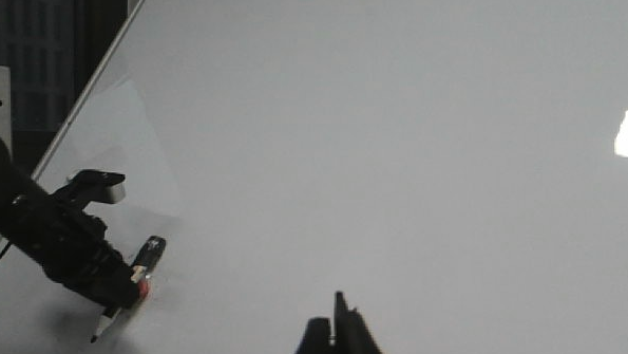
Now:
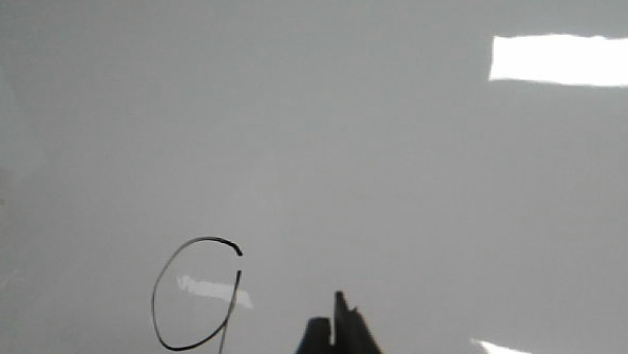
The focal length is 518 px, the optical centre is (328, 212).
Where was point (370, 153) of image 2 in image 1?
[500, 284]
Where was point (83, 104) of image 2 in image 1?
[239, 205]
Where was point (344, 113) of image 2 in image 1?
[475, 241]
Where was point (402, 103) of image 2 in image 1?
[534, 237]
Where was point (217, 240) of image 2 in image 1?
hidden
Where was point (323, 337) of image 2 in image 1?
on the gripper
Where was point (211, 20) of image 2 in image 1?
[354, 141]
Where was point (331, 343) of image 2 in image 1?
on the gripper
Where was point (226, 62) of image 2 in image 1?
[365, 181]
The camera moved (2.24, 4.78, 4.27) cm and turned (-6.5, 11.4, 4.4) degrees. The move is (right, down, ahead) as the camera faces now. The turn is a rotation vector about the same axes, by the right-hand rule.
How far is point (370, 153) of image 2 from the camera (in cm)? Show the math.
Match in image 1: (500, 284)
Lens distortion: small
With the camera's turn undone = (500, 284) rotated by (6.5, -11.4, -4.4) degrees = (393, 214)
Shift in y = 214 − 153 = 61 px
Pixels from centre = 214 − 212 = 2 px
Depth = (focal length × move down − pixels from centre × move ahead) ÷ shift = (518 × 4.78 − 2 × 4.27) ÷ 61 = (2476.04 − 8.54) ÷ 61 = 2467.5 ÷ 61 = 40.5 cm
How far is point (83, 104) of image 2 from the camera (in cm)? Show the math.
Match in image 1: (239, 205)
Lens distortion: small
With the camera's turn undone = (239, 205) rotated by (6.5, -11.4, -4.4) degrees = (124, 155)
Shift in y = 155 − 104 = 51 px
Pixels from centre = 155 − 212 = -57 px
Depth = (focal length × move down − pixels from centre × move ahead) ÷ shift = (518 × 4.78 − (-57) × 4.27) ÷ 51 = (2476.04 − (-243.39)) ÷ 51 = 2719.43 ÷ 51 = 53.3 cm
